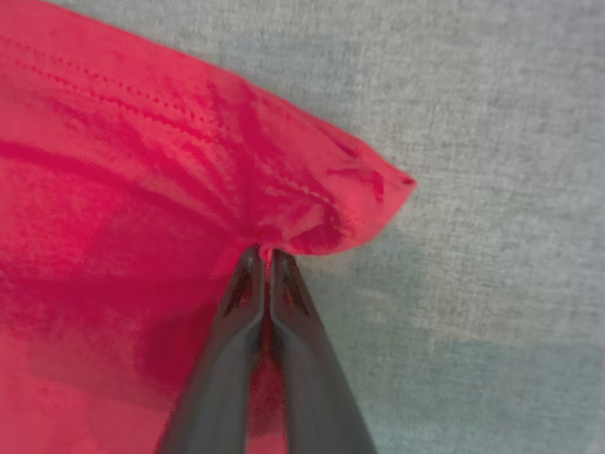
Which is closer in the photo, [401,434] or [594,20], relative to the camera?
[594,20]

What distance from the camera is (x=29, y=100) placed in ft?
0.276

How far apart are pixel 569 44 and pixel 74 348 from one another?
0.148 m

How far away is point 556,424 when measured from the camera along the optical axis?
0.112 m

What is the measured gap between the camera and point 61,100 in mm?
84

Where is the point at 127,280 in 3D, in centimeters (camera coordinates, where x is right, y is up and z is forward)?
(-4.9, -1.5, 9.8)

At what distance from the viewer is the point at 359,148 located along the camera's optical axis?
0.294 feet

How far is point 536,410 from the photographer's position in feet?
0.361

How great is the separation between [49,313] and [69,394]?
0.025 metres

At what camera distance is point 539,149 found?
0.093 meters

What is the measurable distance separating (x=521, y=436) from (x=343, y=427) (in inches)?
3.32

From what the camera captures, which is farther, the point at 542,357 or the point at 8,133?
the point at 542,357

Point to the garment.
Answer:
[71, 216]

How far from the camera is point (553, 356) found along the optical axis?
106 millimetres

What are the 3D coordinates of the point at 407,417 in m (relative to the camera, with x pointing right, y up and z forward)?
(0.029, -0.053, 0.108)

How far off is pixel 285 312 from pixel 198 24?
0.222 ft

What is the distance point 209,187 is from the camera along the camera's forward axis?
0.299ft
